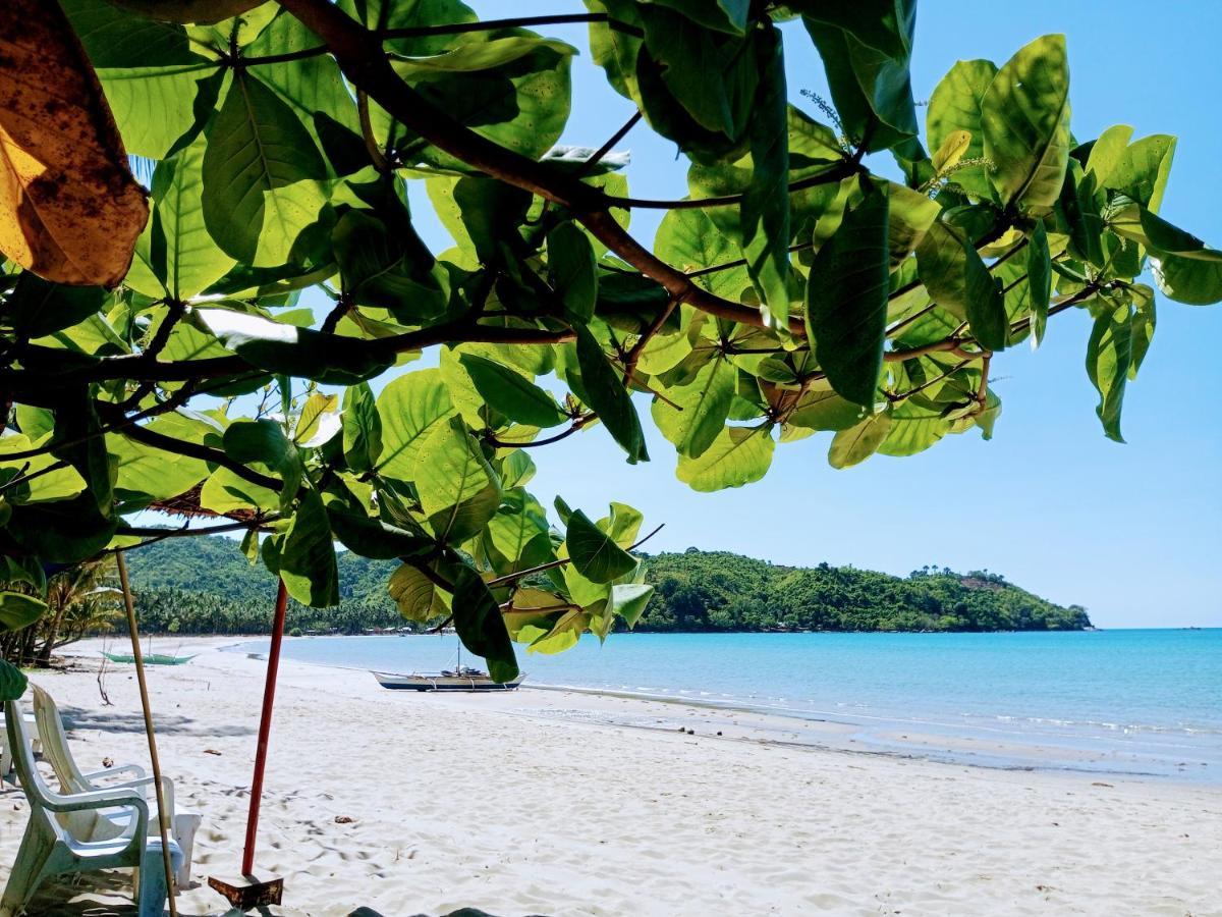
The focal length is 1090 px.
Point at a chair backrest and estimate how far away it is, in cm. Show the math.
Pixel: (56, 744)
Edge pixels: (33, 684), (74, 791)
Apparent size = sqrt((74 - 33)^2 + (791 - 684)^2) = 115 px
Actual size: about 46.4 cm
Distance from the camera = focal length * actual size / apparent size = 1090 * 46.4 / 115 = 439.8 cm
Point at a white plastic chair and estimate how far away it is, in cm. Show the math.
Pixel: (91, 784)
Edge pixels: (30, 686), (188, 860)
Apparent size = sqrt((188 - 30)^2 + (860 - 686)^2) = 235 px
Actual size: about 93.6 cm
Distance from the camera = focal length * actual size / apparent size = 1090 * 93.6 / 235 = 434.1 cm
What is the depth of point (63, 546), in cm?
156.9
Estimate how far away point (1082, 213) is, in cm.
139.4
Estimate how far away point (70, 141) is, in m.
1.263
